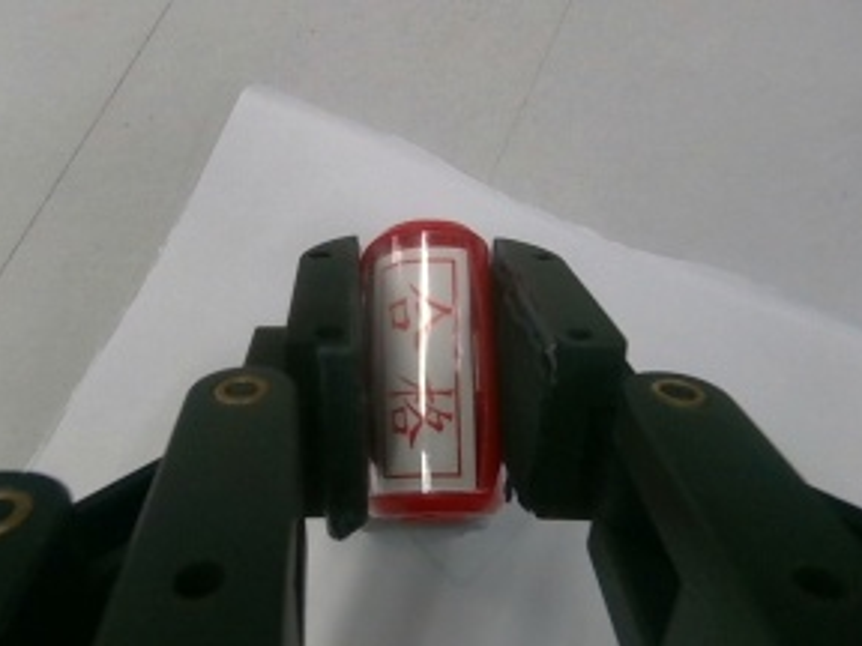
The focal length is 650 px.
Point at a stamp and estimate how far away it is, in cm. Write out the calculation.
Pixel: (429, 372)
Edges: (427, 219), (436, 518)
Size in the image = √((436 - 427)² + (518 - 219)²) = 299 px
Physical size ≈ 4.8 cm
Depth = focal length · physical size / size in the image = 650 · 4.8 / 299 = 10.4 cm
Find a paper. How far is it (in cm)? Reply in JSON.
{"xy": [701, 360], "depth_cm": 13.4}
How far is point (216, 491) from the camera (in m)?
0.064
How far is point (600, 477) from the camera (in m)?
0.086
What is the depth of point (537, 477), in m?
0.089
